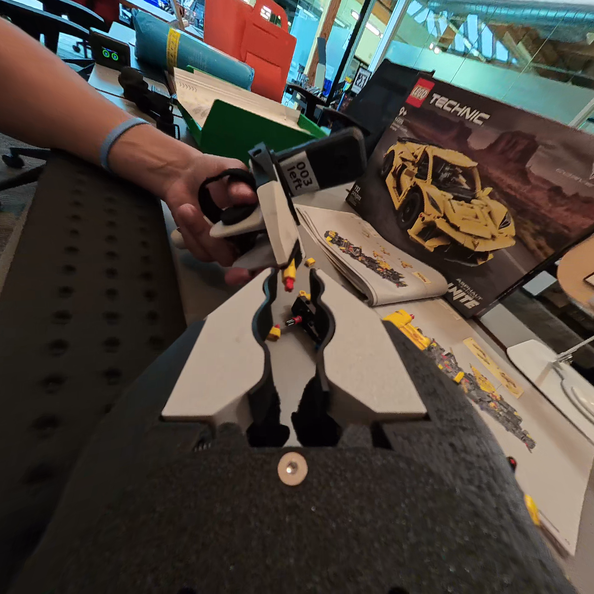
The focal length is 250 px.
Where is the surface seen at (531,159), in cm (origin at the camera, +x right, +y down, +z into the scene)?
(32.6, -19.1, 34.7)

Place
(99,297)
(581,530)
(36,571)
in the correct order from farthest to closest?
(581,530) > (99,297) > (36,571)

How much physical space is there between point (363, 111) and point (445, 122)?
117.7 centimetres

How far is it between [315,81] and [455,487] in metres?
4.090

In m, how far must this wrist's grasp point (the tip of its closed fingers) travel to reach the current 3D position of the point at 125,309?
0.123

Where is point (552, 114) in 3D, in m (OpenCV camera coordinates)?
(3.078, -2.204, 3.007)

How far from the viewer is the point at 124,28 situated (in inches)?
44.30

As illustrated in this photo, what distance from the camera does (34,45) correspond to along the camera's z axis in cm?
23.1

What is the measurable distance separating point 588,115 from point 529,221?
13.336 ft

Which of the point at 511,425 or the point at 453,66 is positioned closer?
the point at 511,425

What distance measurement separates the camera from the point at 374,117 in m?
1.281

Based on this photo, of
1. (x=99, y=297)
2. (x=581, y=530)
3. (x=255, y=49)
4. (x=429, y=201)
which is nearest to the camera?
(x=99, y=297)

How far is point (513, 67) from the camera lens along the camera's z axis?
3.329 m

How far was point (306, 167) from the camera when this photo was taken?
0.247m

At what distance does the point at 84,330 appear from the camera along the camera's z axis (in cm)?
15.1

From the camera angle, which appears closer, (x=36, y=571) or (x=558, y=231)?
(x=36, y=571)

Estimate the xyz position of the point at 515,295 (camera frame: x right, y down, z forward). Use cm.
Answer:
(252.8, -2.0, 288.2)

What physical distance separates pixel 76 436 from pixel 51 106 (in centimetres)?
29.8

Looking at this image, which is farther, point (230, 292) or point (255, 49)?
point (255, 49)

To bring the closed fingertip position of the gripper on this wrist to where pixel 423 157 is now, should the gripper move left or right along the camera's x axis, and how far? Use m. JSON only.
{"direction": "right", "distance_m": 0.235}

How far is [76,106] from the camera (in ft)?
0.782

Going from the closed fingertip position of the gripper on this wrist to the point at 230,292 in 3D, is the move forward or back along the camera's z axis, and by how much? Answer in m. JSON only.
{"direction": "forward", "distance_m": 0.104}

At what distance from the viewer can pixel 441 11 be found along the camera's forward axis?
3991 mm

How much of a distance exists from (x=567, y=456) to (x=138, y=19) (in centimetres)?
134.4

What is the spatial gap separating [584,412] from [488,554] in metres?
0.495

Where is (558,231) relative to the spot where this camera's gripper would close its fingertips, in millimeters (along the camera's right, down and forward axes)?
(346, -71, 177)

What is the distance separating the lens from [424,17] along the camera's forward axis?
4.192 meters
